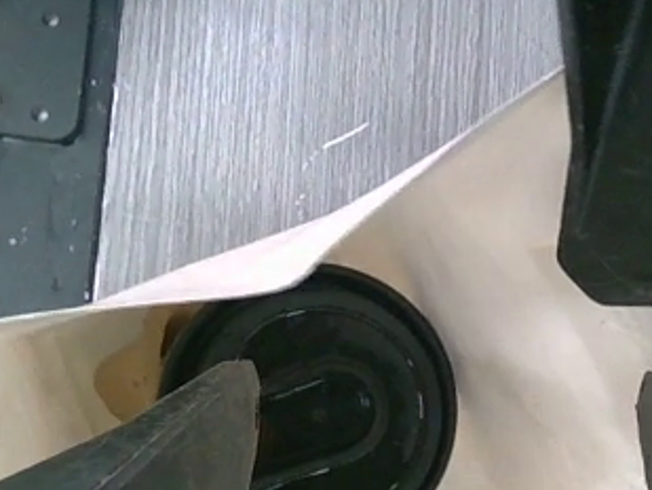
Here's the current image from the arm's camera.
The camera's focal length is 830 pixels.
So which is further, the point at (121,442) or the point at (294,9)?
the point at (294,9)

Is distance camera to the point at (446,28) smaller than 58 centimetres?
yes

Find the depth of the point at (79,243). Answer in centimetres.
36.6 centimetres

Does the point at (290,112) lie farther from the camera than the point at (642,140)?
yes

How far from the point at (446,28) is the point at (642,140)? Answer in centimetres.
30.1 centimetres

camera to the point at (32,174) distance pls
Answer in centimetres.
36.7 centimetres

